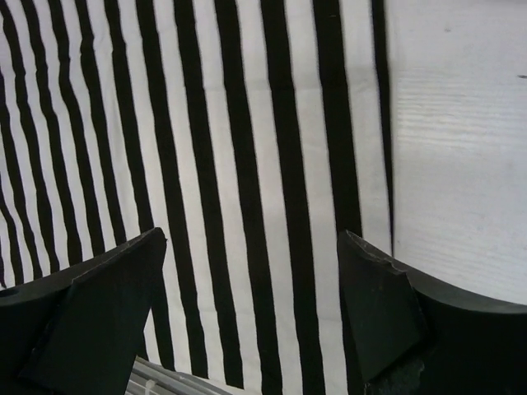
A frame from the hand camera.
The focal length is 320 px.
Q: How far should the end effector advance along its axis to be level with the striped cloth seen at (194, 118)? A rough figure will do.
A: 15 cm
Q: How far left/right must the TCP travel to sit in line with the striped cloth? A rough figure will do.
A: 5 cm to the left
